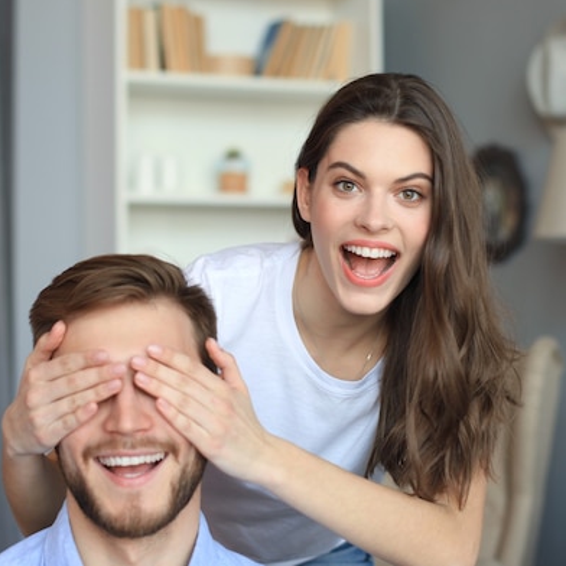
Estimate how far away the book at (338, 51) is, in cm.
417.0
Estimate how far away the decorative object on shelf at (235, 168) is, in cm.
407.8
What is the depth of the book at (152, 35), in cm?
390.8
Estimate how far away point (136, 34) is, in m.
3.91
